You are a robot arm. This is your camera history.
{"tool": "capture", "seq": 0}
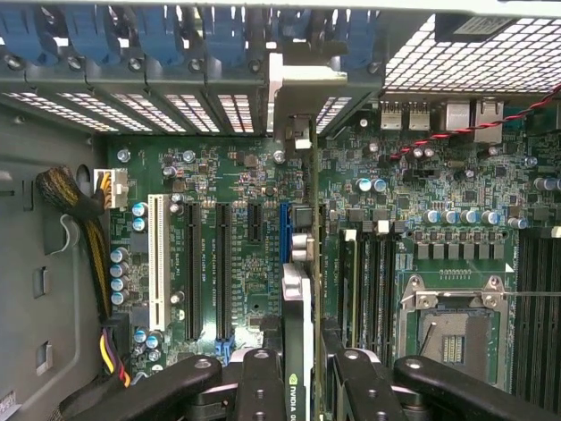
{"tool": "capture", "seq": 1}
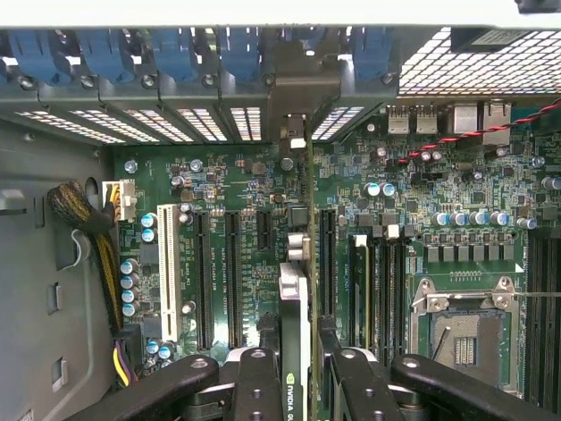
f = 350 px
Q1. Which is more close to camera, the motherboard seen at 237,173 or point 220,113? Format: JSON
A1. {"answer": "point 220,113"}

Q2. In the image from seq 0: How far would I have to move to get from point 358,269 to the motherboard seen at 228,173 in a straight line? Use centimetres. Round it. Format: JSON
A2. {"answer_cm": 11}

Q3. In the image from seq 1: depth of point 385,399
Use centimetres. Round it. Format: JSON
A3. {"answer_cm": 8}

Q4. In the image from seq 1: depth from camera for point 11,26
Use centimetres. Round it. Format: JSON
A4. {"answer_cm": 8}

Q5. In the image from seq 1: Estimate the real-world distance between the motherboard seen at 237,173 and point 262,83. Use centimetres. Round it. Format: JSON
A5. {"answer_cm": 11}

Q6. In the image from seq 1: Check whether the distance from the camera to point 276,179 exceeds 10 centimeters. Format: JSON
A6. {"answer": true}

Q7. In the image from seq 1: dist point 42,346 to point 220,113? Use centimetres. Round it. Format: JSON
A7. {"answer_cm": 13}

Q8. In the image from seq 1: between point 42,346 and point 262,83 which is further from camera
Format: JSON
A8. {"answer": "point 42,346"}

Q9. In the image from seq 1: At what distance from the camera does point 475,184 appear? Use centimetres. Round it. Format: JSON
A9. {"answer_cm": 24}

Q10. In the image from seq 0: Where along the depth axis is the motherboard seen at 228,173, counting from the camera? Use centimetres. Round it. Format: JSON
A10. {"answer_cm": 23}

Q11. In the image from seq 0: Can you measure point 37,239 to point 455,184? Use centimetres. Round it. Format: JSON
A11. {"answer_cm": 25}

